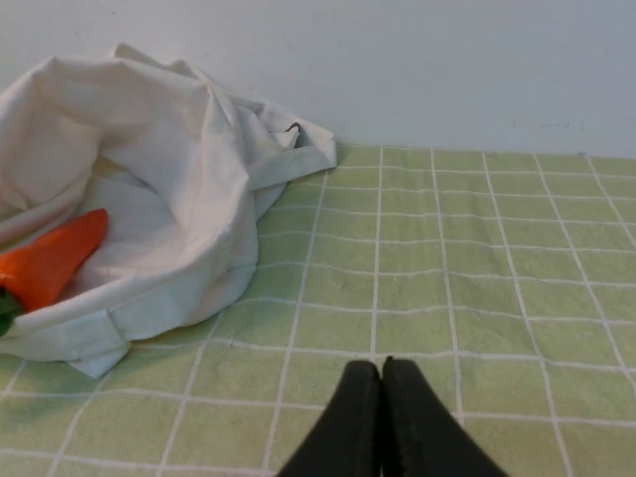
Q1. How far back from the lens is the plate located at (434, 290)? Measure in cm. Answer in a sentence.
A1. This photo doesn't show any plate.

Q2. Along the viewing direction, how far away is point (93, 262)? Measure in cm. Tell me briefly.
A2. Around 40 centimetres.

